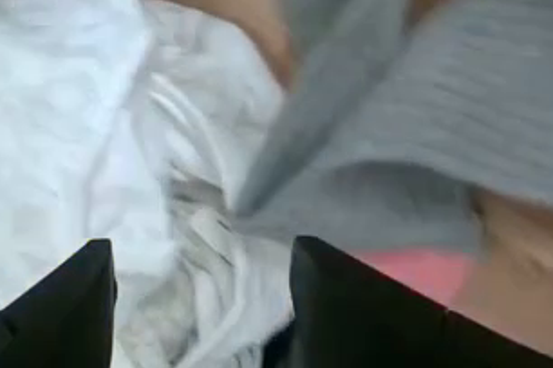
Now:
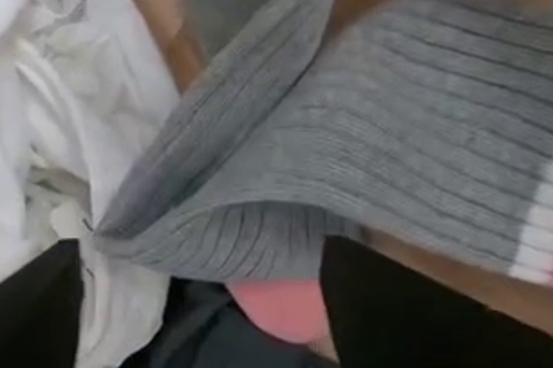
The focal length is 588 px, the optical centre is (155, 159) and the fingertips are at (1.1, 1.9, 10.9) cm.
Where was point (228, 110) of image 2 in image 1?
[327, 95]
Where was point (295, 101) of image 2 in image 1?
[385, 82]
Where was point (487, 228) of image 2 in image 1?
out of view
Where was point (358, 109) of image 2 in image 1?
[442, 81]
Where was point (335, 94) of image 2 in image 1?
[418, 72]
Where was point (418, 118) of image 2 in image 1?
[501, 83]
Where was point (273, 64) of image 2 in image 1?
[362, 53]
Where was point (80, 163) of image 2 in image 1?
[213, 171]
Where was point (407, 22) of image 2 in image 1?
[479, 8]
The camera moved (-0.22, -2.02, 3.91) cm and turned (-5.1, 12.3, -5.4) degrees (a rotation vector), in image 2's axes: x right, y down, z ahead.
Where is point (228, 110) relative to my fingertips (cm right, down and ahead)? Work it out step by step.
In image 1: (327, 95)
Lens distortion: small
With the camera's turn undone = (327, 95) rotated by (5.1, -12.3, 5.4) degrees = (205, 55)
Disparity in y = 55 - 110 = -55 px
Pixels from centre = 55 - 159 = -104 px
Depth = (focal length * move down - pixels from centre * move ahead) / disparity = (588 * (-2.02) - (-104) * 3.91) / (-55) = (-1187.76 - (-406.64)) / (-55) = -781.12 / (-55) = 14.2 cm
Right of the camera = (x - centre x) * depth / focal length = (228 - 155) * 14.2 / 588 = 1.8 cm
Down from the camera = (y - centre y) * depth / focal length = (110 - 159) * 14.2 / 588 = -1.2 cm
From the fingertips = (right, down, depth) - fingertips = (1.8, -1.2, 14.2) - (1.1, 1.9, 10.9) = (0.7, -3.1, 3.3) cm
Between the fingers? no
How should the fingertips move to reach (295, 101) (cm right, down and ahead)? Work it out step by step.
In image 1: (385, 82)
Lens distortion: small
With the camera's turn undone = (385, 82) rotated by (5.1, -12.3, 5.4) degrees = (259, 49)
Disparity in y = 49 - 101 = -52 px
Pixels from centre = 49 - 159 = -110 px
Depth = (focal length * move down - pixels from centre * move ahead) / disparity = (588 * (-2.02) - (-110) * 3.91) / (-52) = (-1187.76 - (-430.1)) / (-52) = -757.66 / (-52) = 14.6 cm
Right of the camera = (x - centre x) * depth / focal length = (295 - 155) * 14.6 / 588 = 3.5 cm
Down from the camera = (y - centre y) * depth / focal length = (101 - 159) * 14.6 / 588 = -1.4 cm
From the fingertips = (right, down, depth) - fingertips = (3.5, -1.4, 14.6) - (1.1, 1.9, 10.9) = (2.4, -3.3, 3.7) cm
Between the fingers? no
